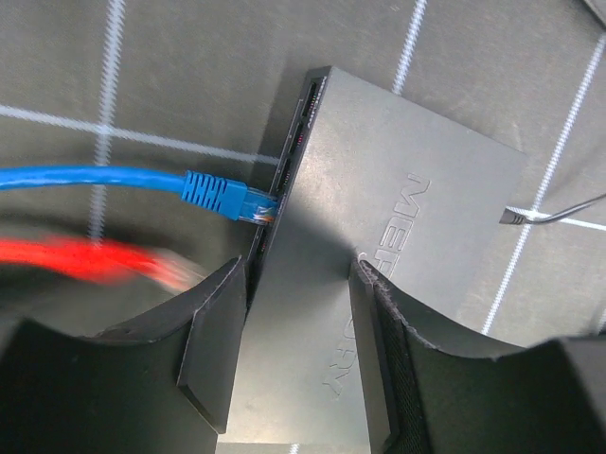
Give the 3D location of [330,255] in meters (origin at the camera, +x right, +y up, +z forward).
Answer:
(0.011, -0.012, 0.149)

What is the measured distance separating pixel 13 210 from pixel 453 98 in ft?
0.594

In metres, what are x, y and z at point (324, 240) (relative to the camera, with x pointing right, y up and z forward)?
(0.008, -0.006, 0.146)

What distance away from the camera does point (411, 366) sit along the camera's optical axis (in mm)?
69

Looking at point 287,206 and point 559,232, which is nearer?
point 287,206

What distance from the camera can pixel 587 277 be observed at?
9.28 inches

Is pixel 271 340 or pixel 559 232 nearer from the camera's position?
pixel 271 340

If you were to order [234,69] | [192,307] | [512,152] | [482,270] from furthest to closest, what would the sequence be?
[482,270], [512,152], [234,69], [192,307]

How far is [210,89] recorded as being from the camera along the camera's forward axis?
13.6 centimetres

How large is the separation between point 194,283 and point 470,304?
0.153 m

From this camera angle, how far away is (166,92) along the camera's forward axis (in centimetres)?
13.2

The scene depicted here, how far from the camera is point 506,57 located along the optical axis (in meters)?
0.168

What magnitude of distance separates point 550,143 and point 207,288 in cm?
18.8

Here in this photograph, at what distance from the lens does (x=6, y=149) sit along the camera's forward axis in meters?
0.123

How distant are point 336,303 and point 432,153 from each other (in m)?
0.072

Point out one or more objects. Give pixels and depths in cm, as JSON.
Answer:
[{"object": "red plug", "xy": [156, 265], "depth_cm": 14.7}, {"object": "switch", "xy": [398, 227], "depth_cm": 15.3}, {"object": "blue plug", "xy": [222, 196], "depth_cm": 13.5}]

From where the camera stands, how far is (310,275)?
0.149m

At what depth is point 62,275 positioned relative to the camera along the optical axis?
140mm
